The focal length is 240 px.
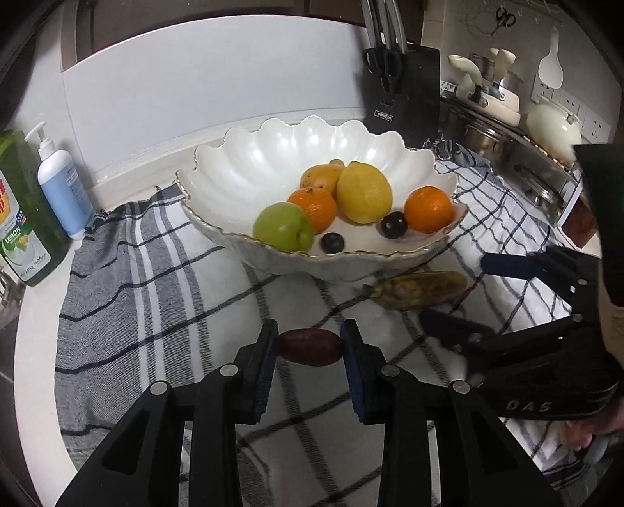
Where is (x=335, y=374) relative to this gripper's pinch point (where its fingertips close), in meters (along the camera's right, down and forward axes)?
(0.019, 0.040, 0.021)

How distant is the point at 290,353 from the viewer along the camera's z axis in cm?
11.1

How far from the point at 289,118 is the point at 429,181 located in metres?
0.264

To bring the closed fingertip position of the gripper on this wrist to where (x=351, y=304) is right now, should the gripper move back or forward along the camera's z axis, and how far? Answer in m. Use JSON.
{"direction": "forward", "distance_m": 0.059}

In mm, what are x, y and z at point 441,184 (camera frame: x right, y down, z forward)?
(145, -88, 223)

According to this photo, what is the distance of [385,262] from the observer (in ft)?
0.451

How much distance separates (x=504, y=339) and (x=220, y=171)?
298 millimetres

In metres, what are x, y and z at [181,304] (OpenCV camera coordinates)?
(-0.108, 0.034, 0.181)

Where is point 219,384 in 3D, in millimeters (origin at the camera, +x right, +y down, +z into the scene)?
(-29, 39, 68)

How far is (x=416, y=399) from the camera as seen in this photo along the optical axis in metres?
0.060

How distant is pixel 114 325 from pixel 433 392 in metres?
0.236

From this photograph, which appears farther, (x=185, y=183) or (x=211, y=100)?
(x=211, y=100)

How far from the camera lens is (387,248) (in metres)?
0.217

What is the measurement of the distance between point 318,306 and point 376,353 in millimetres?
100

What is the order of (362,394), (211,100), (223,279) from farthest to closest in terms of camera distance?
(211,100) → (223,279) → (362,394)

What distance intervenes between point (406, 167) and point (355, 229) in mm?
127

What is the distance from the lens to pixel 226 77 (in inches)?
10.33

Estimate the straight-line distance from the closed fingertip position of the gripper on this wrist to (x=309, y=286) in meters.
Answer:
0.071

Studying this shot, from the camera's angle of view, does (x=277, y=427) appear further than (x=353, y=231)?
No

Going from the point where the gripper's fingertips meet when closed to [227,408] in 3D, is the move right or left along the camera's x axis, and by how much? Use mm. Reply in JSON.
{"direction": "left", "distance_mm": 24}

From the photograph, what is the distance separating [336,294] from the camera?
19.6cm

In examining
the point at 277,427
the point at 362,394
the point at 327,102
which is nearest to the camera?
the point at 362,394

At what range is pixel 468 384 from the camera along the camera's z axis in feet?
0.207

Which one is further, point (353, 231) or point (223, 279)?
point (353, 231)

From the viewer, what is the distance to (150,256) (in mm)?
214

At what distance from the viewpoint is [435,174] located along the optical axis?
235mm

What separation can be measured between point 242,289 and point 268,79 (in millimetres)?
334
